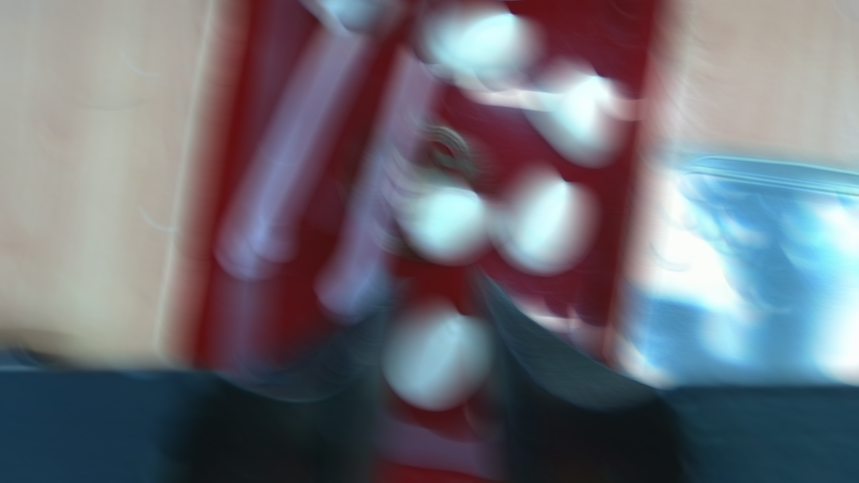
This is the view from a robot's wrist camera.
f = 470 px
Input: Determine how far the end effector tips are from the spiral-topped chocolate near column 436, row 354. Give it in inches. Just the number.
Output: 1.4
